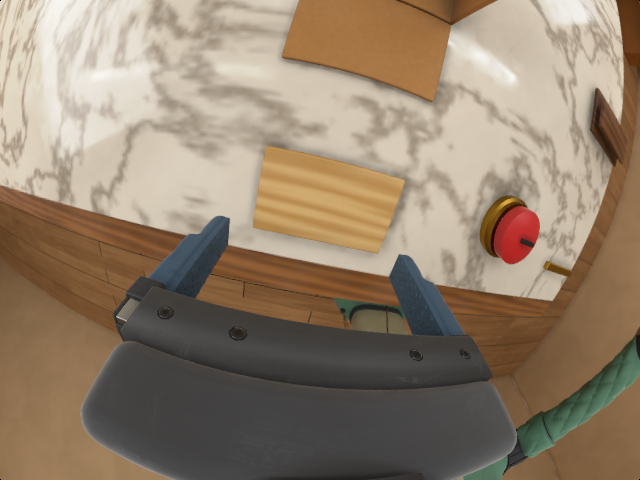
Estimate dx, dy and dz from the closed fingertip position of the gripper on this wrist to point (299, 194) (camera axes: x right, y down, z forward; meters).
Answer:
(-0.015, -0.047, 0.060)

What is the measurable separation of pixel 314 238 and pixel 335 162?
75mm

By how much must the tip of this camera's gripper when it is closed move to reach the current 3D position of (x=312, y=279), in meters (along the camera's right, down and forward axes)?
(-0.005, 0.040, 0.124)

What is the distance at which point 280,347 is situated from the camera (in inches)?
2.16

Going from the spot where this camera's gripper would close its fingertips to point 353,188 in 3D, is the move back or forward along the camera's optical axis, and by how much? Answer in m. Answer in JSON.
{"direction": "forward", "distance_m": 0.058}

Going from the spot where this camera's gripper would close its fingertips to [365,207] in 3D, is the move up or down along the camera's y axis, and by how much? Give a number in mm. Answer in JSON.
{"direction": "up", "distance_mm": 36}

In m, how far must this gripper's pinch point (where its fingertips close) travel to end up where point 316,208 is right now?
0.07

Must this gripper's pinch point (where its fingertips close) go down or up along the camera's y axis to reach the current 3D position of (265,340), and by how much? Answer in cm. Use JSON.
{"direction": "down", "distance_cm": 1.9}

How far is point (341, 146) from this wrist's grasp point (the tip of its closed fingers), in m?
0.10

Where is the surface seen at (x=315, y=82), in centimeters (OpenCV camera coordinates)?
(-0.4, -13.4, 17.5)

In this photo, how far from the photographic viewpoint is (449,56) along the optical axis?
0.16 meters

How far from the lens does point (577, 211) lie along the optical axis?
229 millimetres

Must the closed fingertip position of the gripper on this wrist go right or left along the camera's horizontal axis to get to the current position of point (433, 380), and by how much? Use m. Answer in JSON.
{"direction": "right", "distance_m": 0.035}

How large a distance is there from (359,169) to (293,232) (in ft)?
0.28

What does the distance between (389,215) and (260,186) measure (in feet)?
0.41

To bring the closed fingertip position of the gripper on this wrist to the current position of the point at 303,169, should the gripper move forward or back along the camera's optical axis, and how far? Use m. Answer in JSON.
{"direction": "forward", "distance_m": 0.050}

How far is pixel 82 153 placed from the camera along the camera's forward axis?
0.594 feet

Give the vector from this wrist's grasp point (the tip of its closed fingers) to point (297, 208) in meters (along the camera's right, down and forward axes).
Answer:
(-0.017, -0.035, 0.066)

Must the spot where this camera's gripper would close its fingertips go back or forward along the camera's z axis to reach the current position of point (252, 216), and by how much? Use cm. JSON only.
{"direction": "forward", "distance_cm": 7.7}

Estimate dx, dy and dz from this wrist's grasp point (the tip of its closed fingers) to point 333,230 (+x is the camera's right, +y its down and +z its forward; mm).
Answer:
(16, -15, 77)
